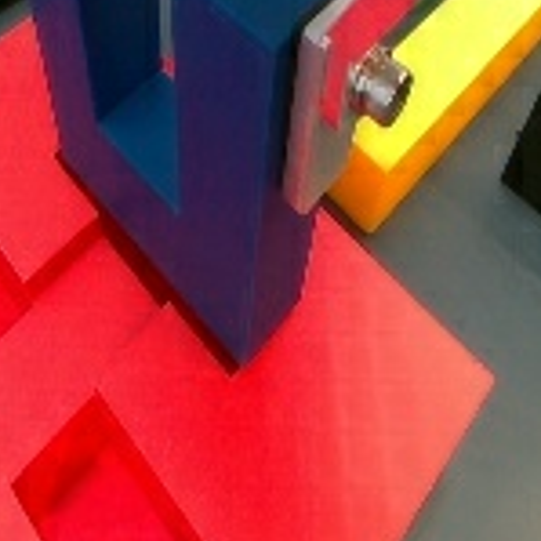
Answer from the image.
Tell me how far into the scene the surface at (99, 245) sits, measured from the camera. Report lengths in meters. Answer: The depth is 0.219 m.
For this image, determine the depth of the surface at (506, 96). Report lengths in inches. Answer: Close to 13.3 in.
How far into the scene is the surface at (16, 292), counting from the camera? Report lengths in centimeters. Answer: 22.3 cm, roughly.
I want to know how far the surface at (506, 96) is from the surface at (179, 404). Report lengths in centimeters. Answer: Somewhere around 25.1 cm.
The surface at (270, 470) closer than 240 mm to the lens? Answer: yep
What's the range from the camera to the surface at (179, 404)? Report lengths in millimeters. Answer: 185 mm from the camera.
